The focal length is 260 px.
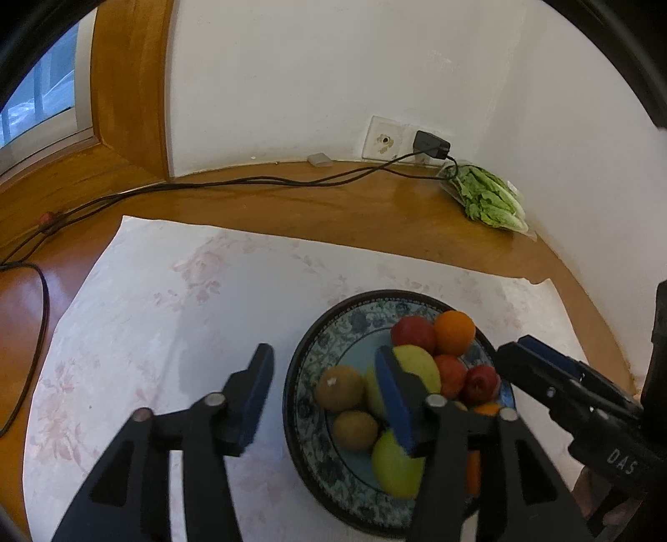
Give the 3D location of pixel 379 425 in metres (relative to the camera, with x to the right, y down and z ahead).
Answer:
(0.030, 0.074, 0.119)

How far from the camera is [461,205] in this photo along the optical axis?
1.368 ft

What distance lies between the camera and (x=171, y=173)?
286 millimetres

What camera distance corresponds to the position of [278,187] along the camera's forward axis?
0.319 m

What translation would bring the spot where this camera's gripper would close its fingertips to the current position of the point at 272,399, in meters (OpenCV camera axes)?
(-0.030, 0.033, 0.009)

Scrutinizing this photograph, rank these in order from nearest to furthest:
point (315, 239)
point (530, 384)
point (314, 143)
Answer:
point (530, 384)
point (315, 239)
point (314, 143)

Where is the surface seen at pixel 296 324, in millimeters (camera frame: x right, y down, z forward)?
(-18, 28, 180)

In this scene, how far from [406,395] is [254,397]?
0.054 meters

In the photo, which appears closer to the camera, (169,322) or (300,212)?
(169,322)

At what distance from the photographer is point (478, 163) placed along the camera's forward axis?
0.575 meters

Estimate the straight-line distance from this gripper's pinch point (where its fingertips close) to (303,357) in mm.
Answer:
17

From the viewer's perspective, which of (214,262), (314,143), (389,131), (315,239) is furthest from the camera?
(389,131)

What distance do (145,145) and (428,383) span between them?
14.77 inches

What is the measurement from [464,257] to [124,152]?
463mm

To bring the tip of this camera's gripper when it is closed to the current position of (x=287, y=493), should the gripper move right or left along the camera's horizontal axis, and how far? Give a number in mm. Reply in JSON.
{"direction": "left", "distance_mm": 18}

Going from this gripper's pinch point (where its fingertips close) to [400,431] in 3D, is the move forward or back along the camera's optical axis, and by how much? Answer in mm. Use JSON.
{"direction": "back", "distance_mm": 57}

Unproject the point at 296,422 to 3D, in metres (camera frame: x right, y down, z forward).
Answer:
(-0.013, 0.071, 0.118)

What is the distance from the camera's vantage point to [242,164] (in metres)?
0.343

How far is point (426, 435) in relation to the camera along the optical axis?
0.207 feet

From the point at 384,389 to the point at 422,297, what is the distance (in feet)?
0.384

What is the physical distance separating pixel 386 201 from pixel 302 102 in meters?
0.198

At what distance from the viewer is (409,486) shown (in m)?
0.086

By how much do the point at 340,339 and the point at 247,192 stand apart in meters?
0.228

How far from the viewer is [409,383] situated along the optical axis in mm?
87

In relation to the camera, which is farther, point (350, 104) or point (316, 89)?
point (350, 104)

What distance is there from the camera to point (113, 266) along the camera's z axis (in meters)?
0.173

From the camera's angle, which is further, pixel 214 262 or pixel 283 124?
pixel 283 124
